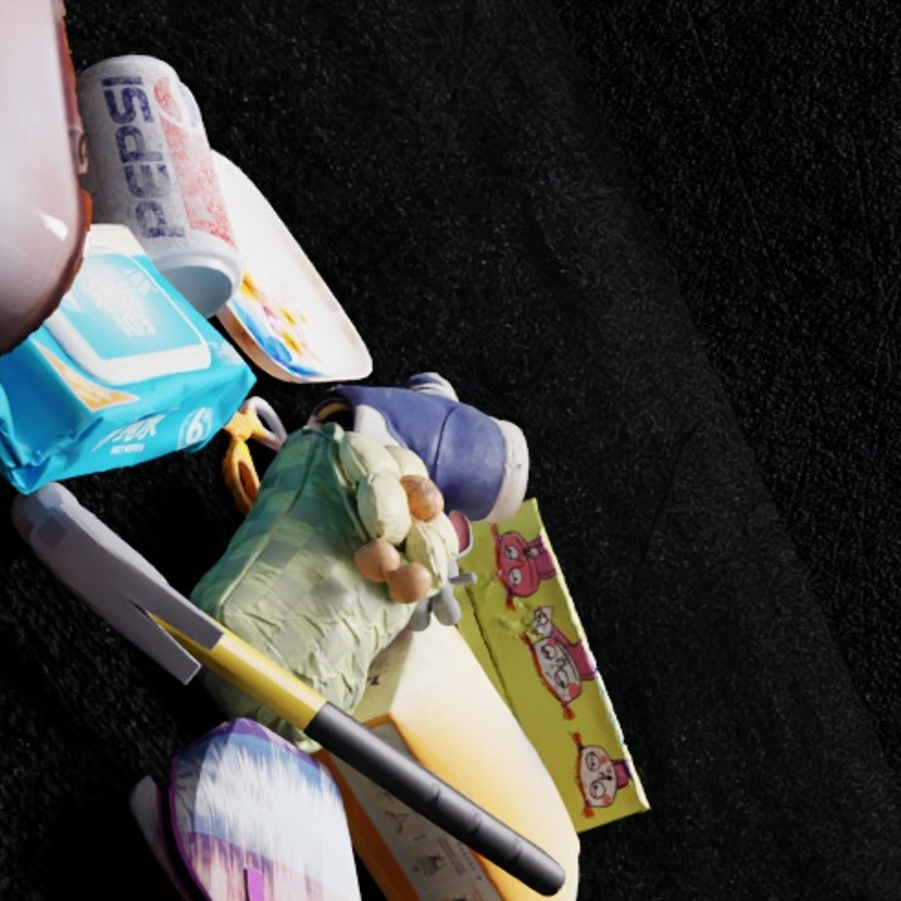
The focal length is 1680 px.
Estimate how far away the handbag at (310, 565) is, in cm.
86.4
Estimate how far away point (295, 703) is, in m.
0.753
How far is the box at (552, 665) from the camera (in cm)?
113.4
